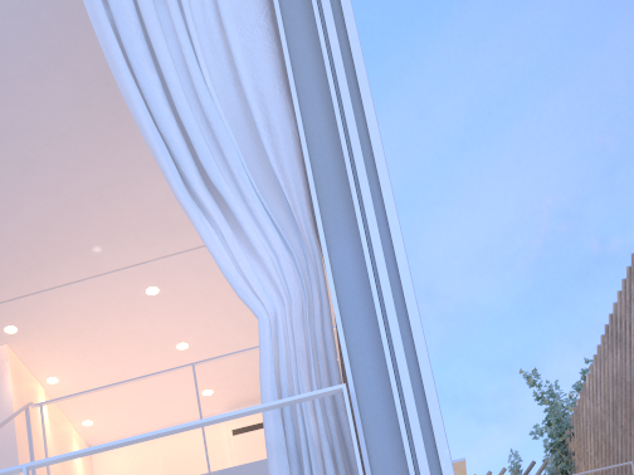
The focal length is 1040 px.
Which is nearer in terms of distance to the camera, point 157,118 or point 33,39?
point 157,118

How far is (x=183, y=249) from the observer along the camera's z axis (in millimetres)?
4647

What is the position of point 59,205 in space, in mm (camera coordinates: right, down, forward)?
(-983, -115, 4314)

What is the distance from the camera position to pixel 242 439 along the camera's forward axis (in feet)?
18.4

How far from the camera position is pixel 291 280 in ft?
7.72

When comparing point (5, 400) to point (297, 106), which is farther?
point (5, 400)

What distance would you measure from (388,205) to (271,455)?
21.3 inches

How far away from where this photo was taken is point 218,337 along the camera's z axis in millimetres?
5187

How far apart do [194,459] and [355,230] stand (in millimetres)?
3526

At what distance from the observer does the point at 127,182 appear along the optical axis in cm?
430

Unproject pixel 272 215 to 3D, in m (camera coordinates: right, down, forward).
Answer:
(-0.10, -0.04, 2.45)

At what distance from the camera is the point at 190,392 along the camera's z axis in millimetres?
5525

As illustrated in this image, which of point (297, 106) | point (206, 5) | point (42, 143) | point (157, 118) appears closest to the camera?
point (297, 106)

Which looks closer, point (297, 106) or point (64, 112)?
point (297, 106)

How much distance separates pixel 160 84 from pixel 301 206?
492mm

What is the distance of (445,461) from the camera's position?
1.93 m

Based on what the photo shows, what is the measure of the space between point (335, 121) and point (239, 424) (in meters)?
3.40

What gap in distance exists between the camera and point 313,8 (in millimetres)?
2587

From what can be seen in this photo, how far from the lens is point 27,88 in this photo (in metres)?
3.88

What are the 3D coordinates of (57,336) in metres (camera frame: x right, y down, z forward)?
(-1.19, 0.41, 4.94)

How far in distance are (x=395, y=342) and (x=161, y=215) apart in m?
2.51

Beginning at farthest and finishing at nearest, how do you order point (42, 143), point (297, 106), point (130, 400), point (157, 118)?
1. point (130, 400)
2. point (42, 143)
3. point (157, 118)
4. point (297, 106)

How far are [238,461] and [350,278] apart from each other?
3.45 metres
